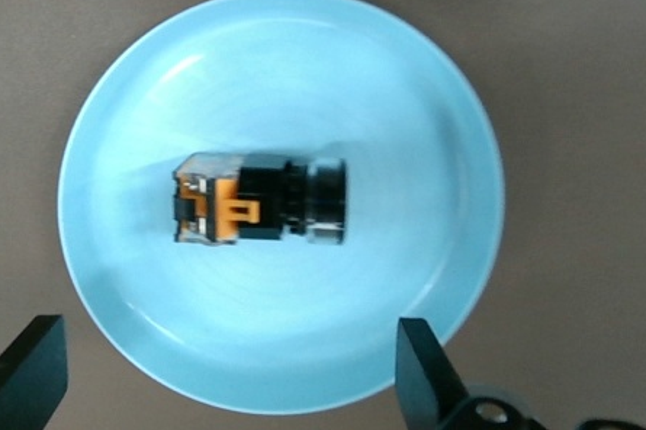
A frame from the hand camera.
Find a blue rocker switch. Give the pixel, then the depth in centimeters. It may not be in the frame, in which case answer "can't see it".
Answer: can't see it
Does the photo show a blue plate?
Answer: yes
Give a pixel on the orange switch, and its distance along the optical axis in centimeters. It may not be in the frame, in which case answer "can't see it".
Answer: (259, 201), 21.2 centimetres
